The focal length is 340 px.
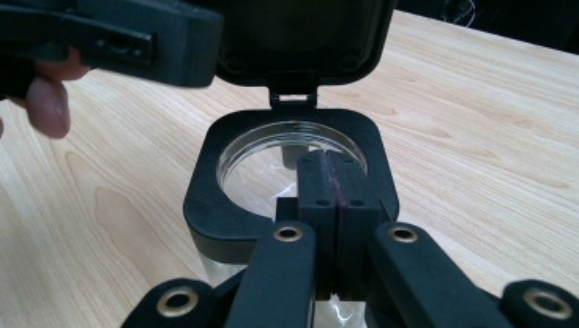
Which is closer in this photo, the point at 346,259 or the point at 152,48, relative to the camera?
the point at 346,259

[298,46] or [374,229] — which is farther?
[298,46]

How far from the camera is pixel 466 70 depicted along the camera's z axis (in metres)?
0.35

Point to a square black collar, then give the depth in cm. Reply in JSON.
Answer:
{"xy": [205, 208], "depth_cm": 11.4}

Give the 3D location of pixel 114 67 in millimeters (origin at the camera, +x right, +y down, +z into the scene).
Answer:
(-54, -30, 106)

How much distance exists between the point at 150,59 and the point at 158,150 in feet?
0.59

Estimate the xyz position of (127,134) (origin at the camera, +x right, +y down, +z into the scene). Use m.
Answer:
(-0.136, -0.024, 0.290)

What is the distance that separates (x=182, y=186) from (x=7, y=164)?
14.7 centimetres

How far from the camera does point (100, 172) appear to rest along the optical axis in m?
0.26

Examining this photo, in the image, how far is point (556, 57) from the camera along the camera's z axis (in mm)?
369

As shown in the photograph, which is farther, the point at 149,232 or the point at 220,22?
the point at 149,232

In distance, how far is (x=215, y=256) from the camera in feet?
0.32

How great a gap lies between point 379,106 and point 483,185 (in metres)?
0.11

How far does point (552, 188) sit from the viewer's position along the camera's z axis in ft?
0.74

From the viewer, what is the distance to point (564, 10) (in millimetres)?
1190

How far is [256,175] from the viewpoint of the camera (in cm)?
13.8

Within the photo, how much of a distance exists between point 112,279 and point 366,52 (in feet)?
0.58

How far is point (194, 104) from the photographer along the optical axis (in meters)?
0.32
